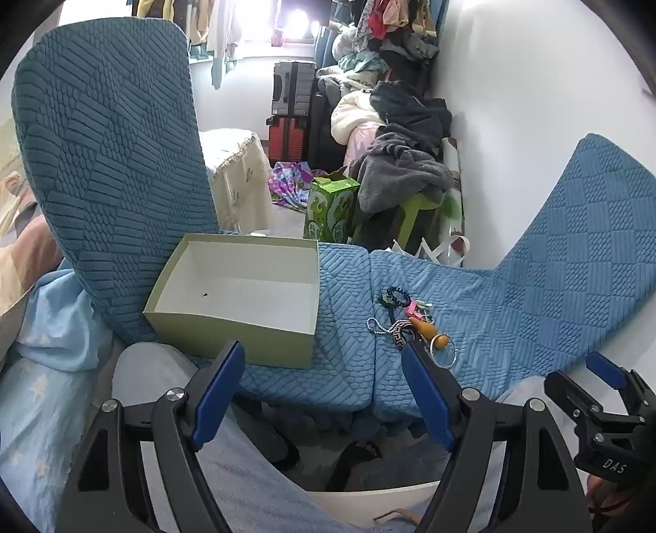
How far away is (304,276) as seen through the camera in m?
0.47

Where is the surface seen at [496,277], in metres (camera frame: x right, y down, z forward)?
(0.461, 0.007, 0.552)

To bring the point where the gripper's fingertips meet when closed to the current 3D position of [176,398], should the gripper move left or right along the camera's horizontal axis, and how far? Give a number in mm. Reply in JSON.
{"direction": "left", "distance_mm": 49}

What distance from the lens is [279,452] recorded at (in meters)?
0.50

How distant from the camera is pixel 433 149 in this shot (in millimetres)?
843

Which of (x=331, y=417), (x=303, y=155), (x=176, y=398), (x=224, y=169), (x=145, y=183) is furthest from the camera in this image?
(x=303, y=155)

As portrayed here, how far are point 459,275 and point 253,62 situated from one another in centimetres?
227.6

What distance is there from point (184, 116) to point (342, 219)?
80.9 cm

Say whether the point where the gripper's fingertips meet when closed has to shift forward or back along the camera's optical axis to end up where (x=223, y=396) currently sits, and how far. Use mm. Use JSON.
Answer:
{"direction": "back", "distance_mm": 46}

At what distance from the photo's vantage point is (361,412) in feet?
1.35

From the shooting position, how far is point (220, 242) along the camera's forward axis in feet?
1.36

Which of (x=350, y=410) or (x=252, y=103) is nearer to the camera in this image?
(x=350, y=410)

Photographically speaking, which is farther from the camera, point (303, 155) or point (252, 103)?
point (252, 103)

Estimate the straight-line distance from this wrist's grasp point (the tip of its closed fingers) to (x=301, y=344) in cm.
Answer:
18.6

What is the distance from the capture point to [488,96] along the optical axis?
2.104 feet

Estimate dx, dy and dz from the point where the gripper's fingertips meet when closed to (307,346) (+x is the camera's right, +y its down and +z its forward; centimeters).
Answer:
(-1.8, 5.6, 18.0)

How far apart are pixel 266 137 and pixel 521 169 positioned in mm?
2201

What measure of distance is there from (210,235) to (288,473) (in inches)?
25.27

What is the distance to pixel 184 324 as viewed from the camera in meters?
0.30

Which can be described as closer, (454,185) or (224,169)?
(224,169)

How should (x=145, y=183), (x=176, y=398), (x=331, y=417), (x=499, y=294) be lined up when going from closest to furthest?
(x=176, y=398)
(x=145, y=183)
(x=331, y=417)
(x=499, y=294)

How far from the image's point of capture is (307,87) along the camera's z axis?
1277mm

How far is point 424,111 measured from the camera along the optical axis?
2.925 feet

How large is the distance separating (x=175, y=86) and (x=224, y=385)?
1.516ft

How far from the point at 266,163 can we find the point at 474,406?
38.40 inches

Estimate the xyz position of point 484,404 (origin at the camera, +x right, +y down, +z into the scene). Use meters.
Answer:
(0.053, 0.043, 0.062)

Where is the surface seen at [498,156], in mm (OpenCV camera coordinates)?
(620, -416, 652)
